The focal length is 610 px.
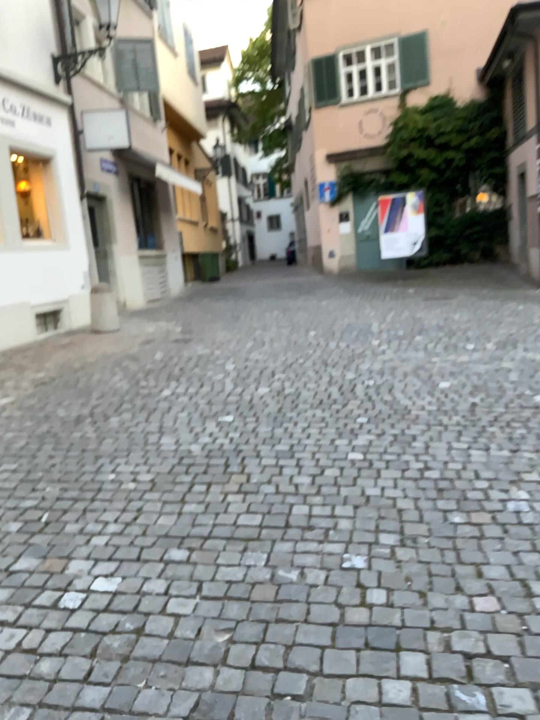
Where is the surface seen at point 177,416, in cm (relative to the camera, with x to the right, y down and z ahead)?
(-63, 44, 420)

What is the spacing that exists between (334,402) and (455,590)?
2.28 m

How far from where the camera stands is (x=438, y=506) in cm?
277

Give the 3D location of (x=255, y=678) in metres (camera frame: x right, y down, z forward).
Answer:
(-0.04, 0.95, 1.77)

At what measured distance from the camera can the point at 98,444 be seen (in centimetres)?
372

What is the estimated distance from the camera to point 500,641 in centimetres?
188

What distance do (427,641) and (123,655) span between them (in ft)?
3.11

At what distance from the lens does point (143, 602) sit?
2.15 m

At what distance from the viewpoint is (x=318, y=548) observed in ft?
8.02

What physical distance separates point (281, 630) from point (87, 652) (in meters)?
0.62

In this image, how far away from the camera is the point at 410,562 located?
2322mm

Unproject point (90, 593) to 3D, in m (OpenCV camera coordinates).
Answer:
(-0.65, 0.88, 2.22)

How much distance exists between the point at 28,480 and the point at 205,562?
1355 mm

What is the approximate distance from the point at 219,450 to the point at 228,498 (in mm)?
628

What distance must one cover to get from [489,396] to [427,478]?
4.92 feet

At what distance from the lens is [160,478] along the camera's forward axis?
3.19m

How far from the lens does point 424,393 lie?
445 centimetres

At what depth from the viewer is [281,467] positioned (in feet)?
10.7
